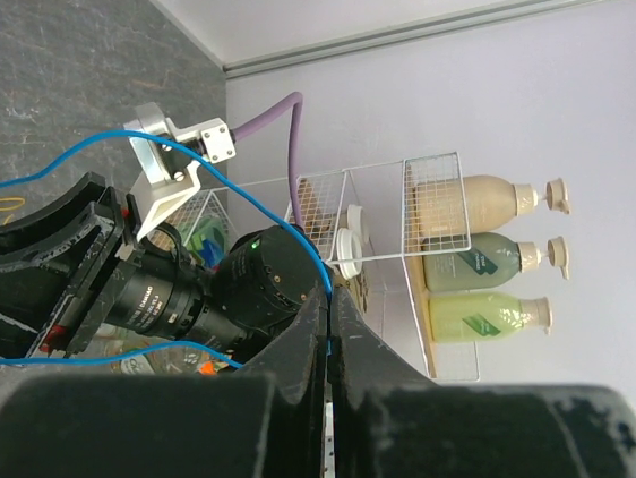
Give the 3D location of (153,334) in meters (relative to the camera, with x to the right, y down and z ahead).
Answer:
(-0.109, 0.063, 0.296)

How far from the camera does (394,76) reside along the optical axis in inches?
36.61

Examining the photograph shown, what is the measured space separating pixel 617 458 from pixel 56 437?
41mm

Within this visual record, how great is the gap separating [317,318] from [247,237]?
196mm

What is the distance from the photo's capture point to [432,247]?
669 millimetres

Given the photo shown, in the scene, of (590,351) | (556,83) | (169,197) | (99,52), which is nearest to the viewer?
(169,197)

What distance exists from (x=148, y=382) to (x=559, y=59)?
989 millimetres

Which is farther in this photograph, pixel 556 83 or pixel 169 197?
pixel 556 83

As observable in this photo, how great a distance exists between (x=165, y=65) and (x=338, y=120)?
35.8cm

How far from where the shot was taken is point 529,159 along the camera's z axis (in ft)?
2.684

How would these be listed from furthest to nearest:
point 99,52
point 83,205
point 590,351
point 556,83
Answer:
point 556,83, point 590,351, point 99,52, point 83,205

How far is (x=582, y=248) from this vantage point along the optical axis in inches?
30.16

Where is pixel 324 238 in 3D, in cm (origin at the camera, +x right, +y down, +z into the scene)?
(0.9, -0.1, 62.8)

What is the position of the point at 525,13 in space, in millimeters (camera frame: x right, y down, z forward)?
(410, -446, 855)

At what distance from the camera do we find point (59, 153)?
0.566 m

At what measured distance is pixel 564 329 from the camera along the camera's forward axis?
756 mm

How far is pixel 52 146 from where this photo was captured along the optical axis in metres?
0.558

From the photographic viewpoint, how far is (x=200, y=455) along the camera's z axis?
3.2cm

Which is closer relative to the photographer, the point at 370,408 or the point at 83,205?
the point at 370,408

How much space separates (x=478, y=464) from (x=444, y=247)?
25.91 inches

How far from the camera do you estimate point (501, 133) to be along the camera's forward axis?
84.2 cm

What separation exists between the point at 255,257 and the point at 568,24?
0.875 m

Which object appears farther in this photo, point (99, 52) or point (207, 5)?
point (207, 5)
